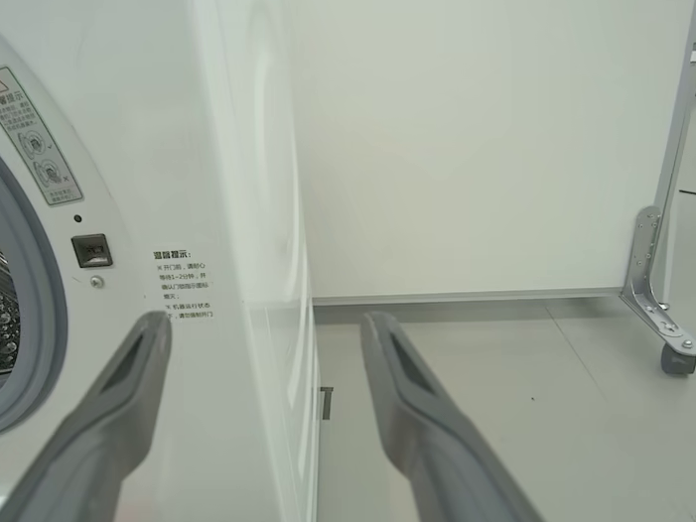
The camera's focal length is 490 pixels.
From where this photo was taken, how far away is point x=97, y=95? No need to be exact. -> It's roughly 23cm from the lens.
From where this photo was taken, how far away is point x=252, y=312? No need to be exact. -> It's roughly 29cm from the lens.
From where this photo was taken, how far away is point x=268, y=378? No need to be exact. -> It's roughly 32cm from the lens.
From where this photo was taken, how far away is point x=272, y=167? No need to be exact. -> It's roughly 40cm from the lens.
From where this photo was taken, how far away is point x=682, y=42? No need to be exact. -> It's roughly 85cm from the lens.
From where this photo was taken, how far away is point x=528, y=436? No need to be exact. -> It's roughly 76cm from the lens.
